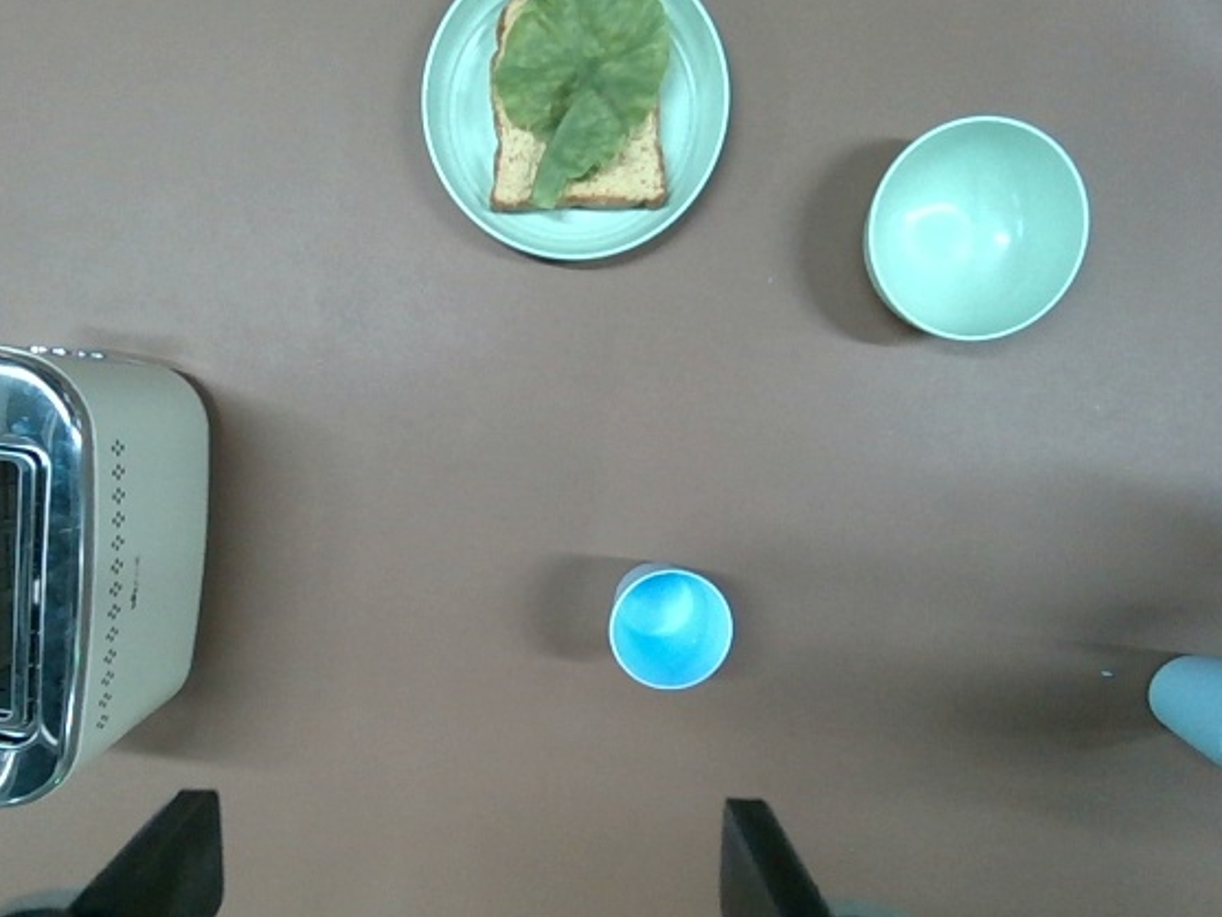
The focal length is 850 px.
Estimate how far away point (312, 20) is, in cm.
57.0
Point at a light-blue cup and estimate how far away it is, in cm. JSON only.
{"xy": [674, 624], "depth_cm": 61.1}
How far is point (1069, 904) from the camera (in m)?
0.642
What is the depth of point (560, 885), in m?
0.651
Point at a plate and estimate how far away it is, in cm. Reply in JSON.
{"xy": [459, 128], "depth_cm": 56.6}
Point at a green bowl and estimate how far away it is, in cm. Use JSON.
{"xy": [981, 211], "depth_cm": 56.1}
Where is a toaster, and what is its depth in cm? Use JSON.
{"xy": [53, 463], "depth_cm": 43.4}
